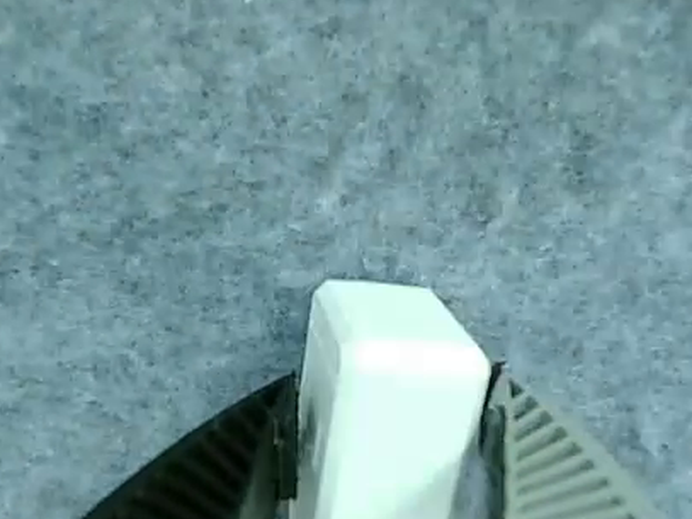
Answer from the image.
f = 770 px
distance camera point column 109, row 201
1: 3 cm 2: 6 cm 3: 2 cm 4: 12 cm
4: 12 cm
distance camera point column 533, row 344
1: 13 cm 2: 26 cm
1: 13 cm
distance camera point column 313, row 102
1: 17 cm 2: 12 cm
2: 12 cm
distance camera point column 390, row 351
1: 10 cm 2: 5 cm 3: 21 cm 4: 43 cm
1: 10 cm
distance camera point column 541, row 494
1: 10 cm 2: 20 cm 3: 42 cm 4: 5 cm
1: 10 cm
